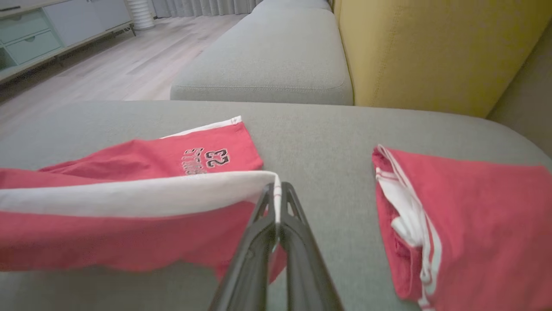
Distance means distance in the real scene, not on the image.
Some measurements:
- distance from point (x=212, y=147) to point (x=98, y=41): 3387mm
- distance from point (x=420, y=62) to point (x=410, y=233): 413mm
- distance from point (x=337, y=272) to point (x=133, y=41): 3211mm
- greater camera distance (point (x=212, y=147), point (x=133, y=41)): Point (x=133, y=41)
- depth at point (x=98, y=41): 2478mm
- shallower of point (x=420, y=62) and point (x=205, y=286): Point (x=205, y=286)
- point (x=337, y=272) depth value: 202mm
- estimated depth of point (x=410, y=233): 195mm
